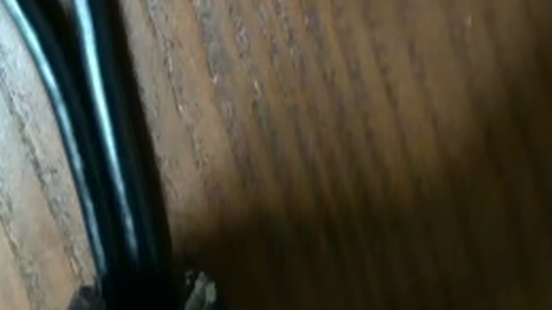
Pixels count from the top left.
Where along the depth axis is the spot at (x=302, y=213), counting from the camera in m? Leave out the unit. 0.097
What is the distance between the spot at (x=302, y=304) and the spot at (x=302, y=213), measured point to point in m? Leave out the unit. 0.014
how far the spot at (x=470, y=300) from the spot at (x=429, y=249)
Give it in m. Leave out the unit. 0.010
distance from camera to the spot at (x=470, y=300) in m? Leave out the unit. 0.105
How far away does the spot at (x=442, y=228) sit from the point where this was shot in m? Leave out the unit. 0.101
